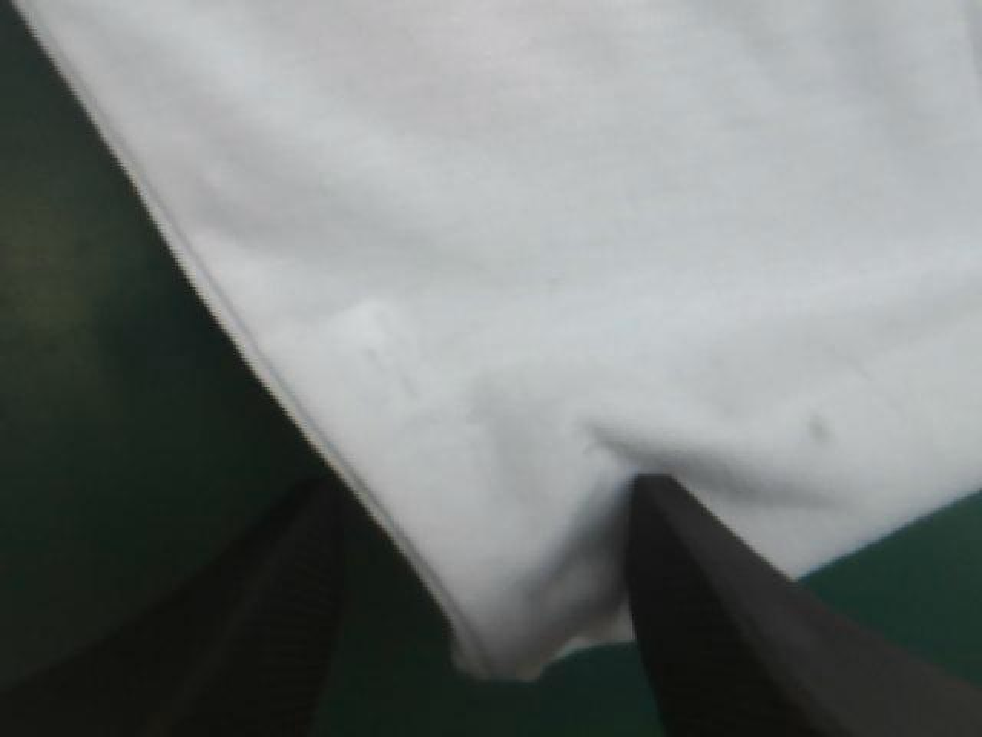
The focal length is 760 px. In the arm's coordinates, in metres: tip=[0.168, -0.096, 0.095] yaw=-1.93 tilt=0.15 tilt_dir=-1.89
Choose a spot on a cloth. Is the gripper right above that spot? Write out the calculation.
Cloth: pixel (537, 252)
Spot straight below the gripper: (495, 530)
Error right in the picture ≈ 0.009 m
Error up in the picture ≈ 0.041 m
Picture right, in the arm's axes = (cos(yaw), sin(yaw)) = (cos(-1.93), sin(-1.93)) = (-0.352, -0.936)
Picture up, in the arm's axes = (-sin(yaw), cos(yaw)) = (0.936, -0.352)
Move = error right × picture right + error up × picture up = 0.009 × (-0.352, -0.936) + 0.041 × (0.936, -0.352) = (0.035, -0.023) m
Goal = tip + move = (0.168, -0.096) + (0.035, -0.023) = (0.203, -0.119) m
Distance to move = √(0.035² + (-0.023)²) = 0.042 m
Lined up (within 0.02 m)? 0.042 ≥ 0.02, so no
